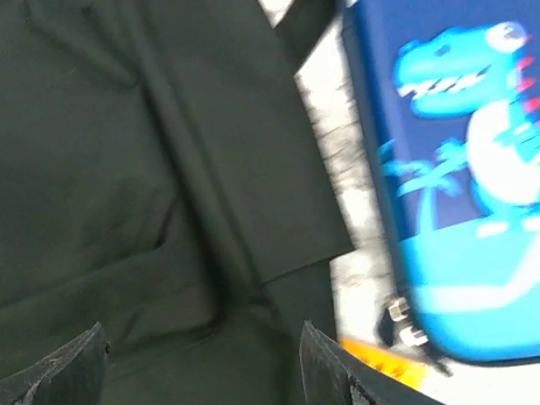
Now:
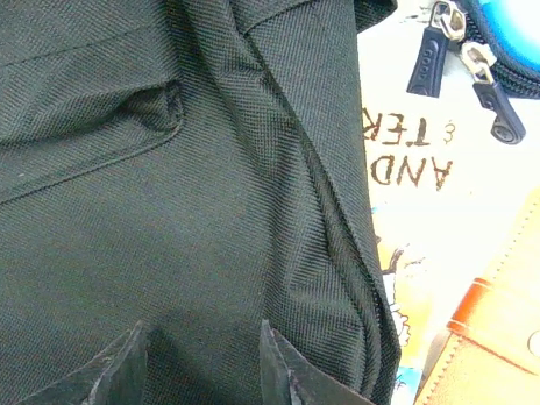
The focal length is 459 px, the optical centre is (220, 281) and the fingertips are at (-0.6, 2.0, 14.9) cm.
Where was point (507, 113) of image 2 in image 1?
[439, 364]
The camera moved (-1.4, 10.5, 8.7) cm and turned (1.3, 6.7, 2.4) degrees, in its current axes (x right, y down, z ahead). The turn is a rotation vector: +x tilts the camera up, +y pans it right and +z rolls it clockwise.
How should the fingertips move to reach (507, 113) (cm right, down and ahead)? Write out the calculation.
Same point in image 1: (439, 364)
Lens distortion: small
Without the rotation = (439, 364) rotated by (-1.3, -6.7, -2.4) degrees = (380, 363)
Shift in y = 363 - 113 = 250 px
Pixels from centre = 363 - 281 = 82 px
Depth = (focal length × move down - pixels from centre × move ahead) / shift = (459 × 10.5 - 82 × 8.7) / 250 = (4819.5 - 713.4) / 250 = 4106.1 / 250 = 16.4 cm
Right of the camera ≈ 10.4 cm
Down from the camera ≈ -6.1 cm
Offset = (right, down, depth) - fingertips = (10.4, -6.1, 16.4) - (-0.6, 2.0, 14.9) = (11.0, -8.1, 1.5) cm
Between the fingers? no
